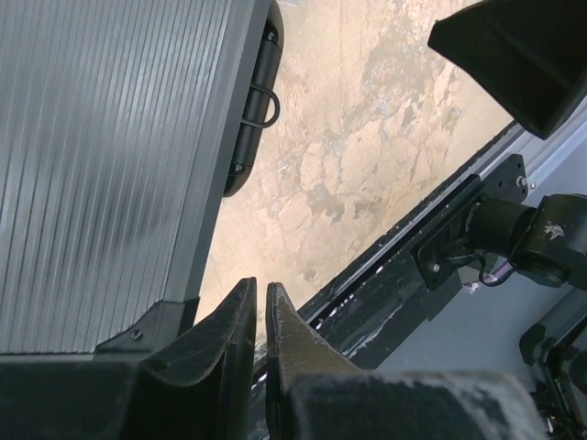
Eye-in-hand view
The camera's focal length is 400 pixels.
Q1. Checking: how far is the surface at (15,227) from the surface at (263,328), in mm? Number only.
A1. 245

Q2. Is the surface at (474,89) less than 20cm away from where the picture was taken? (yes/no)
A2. no

